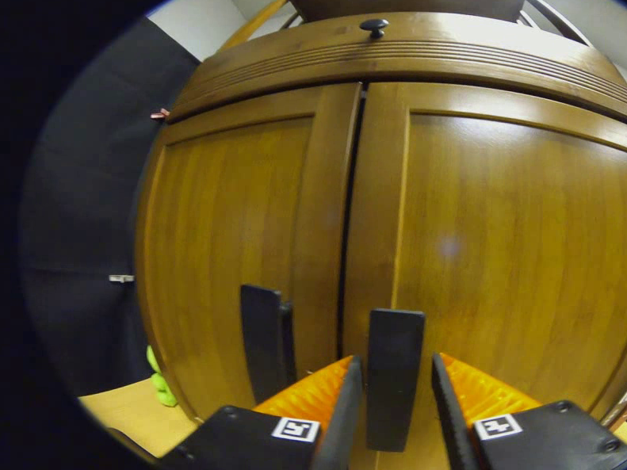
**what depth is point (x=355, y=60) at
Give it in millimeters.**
Approximately 173 millimeters.

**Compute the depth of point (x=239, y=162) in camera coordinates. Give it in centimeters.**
Approximately 21.1 centimeters.

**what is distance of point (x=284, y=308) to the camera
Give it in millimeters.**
Approximately 153 millimeters.

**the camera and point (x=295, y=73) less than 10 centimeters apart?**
No.

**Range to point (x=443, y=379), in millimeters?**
Approximately 90 millimeters.

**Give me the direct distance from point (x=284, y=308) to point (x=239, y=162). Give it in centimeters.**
Approximately 14.2 centimeters.

